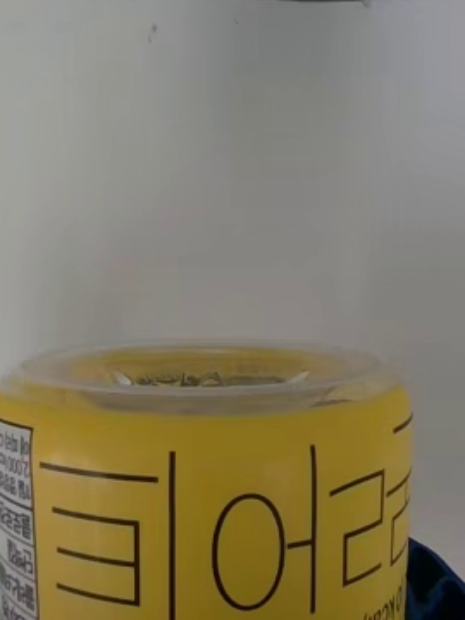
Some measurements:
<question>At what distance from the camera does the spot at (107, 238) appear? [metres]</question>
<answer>Maybe 0.185 metres.</answer>
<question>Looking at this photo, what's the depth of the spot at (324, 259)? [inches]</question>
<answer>Around 7.0 inches.</answer>
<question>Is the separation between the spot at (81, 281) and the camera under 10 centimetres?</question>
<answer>no</answer>
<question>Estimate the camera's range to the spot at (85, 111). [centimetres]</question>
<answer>That's 18.7 centimetres.</answer>
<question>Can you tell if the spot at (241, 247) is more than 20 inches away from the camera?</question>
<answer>no</answer>
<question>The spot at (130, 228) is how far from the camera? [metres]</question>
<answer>Roughly 0.184 metres.</answer>
